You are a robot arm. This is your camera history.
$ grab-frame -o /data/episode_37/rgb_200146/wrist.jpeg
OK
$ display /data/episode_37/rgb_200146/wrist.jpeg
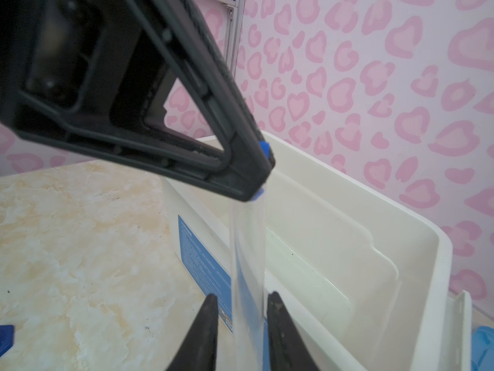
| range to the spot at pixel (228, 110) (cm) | 6.3 |
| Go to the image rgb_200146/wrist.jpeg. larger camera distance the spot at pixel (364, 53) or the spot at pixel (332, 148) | spot at pixel (332, 148) |
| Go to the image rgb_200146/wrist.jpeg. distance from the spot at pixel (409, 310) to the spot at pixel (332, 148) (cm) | 42.7 |
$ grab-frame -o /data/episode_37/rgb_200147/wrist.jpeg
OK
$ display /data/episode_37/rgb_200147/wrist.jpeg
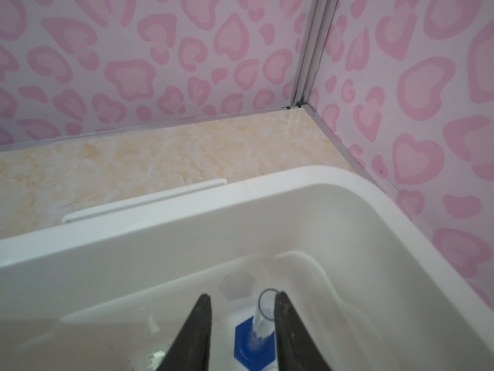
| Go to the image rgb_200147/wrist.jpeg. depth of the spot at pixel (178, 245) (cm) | 10.4 |
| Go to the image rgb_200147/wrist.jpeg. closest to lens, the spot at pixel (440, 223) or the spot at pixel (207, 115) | spot at pixel (440, 223) |
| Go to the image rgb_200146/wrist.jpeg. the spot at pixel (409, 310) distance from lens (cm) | 18.1 |
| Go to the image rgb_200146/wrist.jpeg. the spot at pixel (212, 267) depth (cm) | 23.9 |
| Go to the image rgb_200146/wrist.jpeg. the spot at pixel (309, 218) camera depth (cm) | 37.2 |
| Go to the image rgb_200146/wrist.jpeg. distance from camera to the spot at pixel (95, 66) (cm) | 6.3 |
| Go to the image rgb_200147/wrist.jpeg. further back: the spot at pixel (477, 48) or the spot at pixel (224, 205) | spot at pixel (477, 48) |
